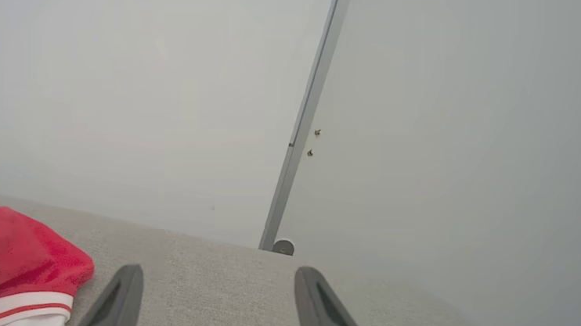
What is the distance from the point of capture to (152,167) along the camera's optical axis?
2.018ft

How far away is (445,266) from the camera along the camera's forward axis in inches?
31.32

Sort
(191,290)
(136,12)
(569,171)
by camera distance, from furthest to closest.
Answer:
(569,171)
(136,12)
(191,290)

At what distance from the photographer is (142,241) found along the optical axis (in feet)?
1.289

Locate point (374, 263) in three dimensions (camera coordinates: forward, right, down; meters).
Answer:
(0.777, 0.161, 0.198)

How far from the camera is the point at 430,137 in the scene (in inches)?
27.57

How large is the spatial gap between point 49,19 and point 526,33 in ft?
2.315

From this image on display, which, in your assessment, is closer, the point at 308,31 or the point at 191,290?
the point at 191,290

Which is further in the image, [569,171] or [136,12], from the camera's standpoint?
[569,171]

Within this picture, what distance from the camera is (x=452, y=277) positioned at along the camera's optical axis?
80.7 centimetres

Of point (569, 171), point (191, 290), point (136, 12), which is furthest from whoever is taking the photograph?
point (569, 171)

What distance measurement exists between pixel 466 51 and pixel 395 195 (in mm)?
250

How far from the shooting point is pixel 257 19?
1.872 ft

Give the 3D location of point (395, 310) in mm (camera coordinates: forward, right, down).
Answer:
(437, 115, 163)

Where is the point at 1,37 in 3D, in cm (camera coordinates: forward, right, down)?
(51.1, -42.0, -18.9)

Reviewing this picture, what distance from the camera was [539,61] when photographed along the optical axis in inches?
26.94

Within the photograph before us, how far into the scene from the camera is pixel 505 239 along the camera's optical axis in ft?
2.581

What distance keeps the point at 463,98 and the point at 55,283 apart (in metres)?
0.648

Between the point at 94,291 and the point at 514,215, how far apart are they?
0.741m

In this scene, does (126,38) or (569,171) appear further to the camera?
(569,171)

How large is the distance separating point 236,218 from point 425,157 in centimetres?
33.6

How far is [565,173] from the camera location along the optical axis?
75.4 centimetres

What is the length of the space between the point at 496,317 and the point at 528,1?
602 millimetres
